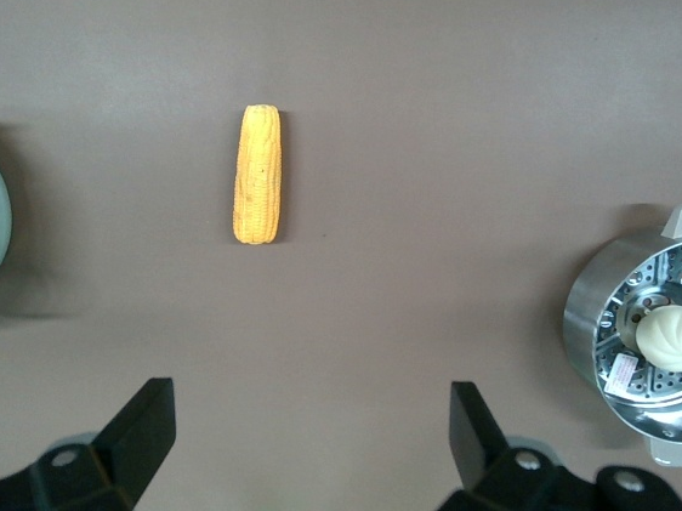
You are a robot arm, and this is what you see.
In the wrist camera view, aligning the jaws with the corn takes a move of eighty millimetres to the left and seventy-three millimetres up.
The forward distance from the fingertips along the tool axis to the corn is three hundred fifty-seven millimetres.
